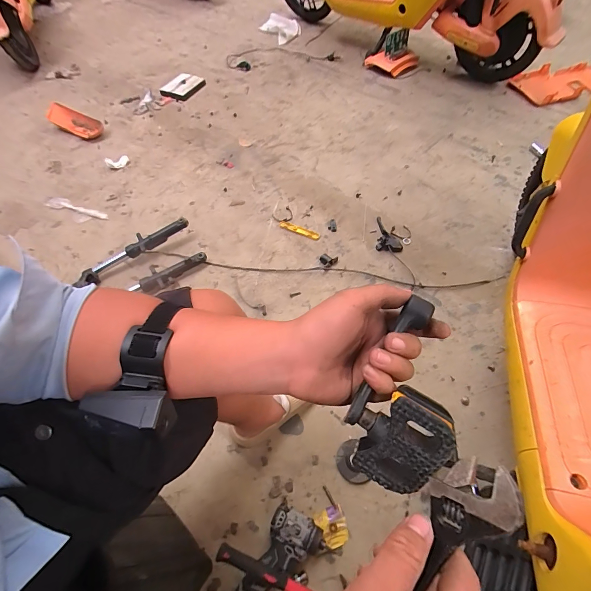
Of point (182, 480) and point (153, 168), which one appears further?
point (153, 168)

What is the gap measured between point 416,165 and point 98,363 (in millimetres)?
1438

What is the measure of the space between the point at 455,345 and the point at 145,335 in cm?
89.0

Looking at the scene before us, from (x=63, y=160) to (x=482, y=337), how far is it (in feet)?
5.91

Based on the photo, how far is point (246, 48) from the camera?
211.4cm

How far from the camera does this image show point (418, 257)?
1.08 meters

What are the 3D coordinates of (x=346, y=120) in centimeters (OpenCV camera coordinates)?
(25.3, -87.4, 161.0)

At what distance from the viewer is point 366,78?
184.7cm

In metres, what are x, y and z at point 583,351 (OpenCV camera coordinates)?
(0.518, 0.101, 0.581)

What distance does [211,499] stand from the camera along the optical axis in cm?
75.8

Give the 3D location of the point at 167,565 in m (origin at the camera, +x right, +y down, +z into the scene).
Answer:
(-0.212, 0.447, 0.535)

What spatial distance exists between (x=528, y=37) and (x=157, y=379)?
2.14 m

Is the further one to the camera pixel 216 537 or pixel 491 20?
pixel 491 20

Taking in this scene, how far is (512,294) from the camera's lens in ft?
2.20

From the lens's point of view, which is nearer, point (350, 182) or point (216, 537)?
point (216, 537)

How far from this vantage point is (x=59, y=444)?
0.34 metres

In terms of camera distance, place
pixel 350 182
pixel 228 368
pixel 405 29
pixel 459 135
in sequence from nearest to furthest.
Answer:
pixel 228 368 → pixel 350 182 → pixel 459 135 → pixel 405 29

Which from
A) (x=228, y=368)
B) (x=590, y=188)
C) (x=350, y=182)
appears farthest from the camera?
(x=350, y=182)

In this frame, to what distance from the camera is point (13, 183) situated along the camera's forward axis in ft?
4.48

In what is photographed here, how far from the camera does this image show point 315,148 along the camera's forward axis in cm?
147.1

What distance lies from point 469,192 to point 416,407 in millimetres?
1299

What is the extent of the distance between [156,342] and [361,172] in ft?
4.22

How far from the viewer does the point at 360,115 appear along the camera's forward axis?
1609 millimetres
